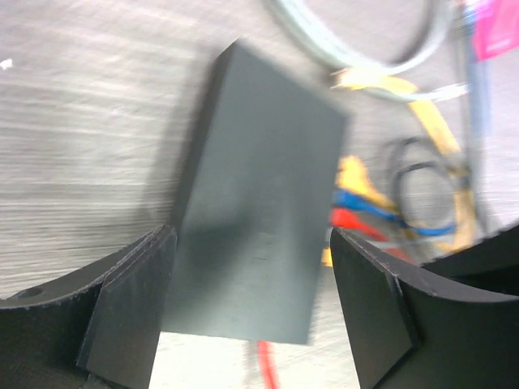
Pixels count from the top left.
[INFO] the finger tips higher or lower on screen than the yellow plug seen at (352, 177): lower
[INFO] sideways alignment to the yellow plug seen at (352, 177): right: 7 centimetres
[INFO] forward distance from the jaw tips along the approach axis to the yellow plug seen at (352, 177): 8 centimetres
